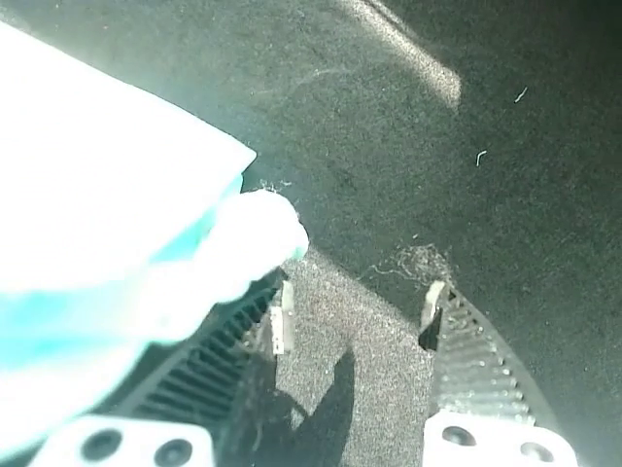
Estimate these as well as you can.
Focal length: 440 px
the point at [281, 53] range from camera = 22.3 cm.
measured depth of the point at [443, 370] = 9.5 cm.
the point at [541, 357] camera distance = 26.3 cm.
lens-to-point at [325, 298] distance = 24.3 cm.
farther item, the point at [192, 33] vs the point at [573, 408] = The point at [573, 408].
